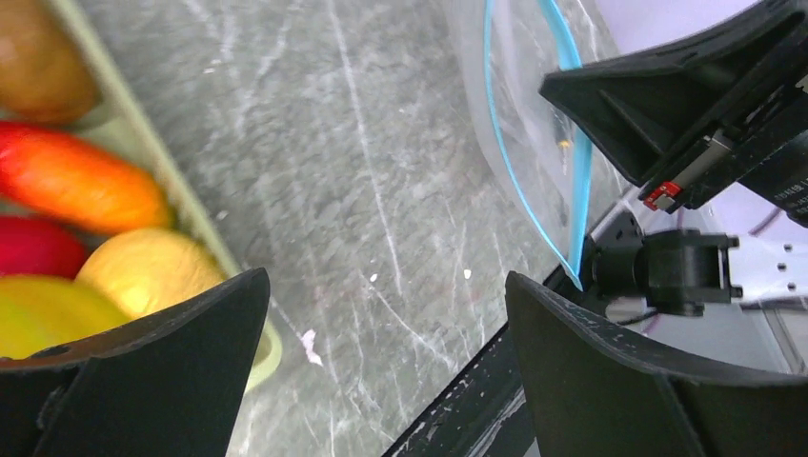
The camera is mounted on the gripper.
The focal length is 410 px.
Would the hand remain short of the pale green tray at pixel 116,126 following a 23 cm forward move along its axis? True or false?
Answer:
false
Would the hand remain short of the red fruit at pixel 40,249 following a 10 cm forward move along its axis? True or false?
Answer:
false
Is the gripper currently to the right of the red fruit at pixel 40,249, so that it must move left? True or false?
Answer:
true
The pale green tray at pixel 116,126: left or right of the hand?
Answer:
left
